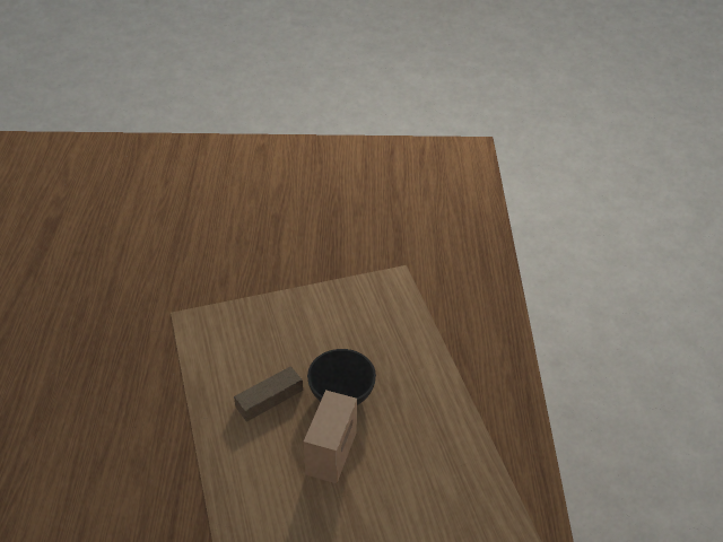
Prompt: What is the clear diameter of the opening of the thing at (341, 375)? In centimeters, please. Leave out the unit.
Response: 9

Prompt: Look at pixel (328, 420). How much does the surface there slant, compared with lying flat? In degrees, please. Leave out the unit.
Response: 0

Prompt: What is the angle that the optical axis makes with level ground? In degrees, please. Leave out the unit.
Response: 44

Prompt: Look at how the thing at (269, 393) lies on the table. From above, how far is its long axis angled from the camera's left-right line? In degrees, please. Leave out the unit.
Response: 36

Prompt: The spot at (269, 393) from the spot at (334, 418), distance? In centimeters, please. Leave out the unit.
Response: 13

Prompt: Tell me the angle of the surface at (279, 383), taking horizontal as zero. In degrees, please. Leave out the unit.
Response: 1

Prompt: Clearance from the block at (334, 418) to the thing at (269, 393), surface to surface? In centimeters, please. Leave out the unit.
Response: 7

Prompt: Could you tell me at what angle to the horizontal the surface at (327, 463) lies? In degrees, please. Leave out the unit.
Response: 90

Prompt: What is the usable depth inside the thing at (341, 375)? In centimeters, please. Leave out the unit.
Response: 4

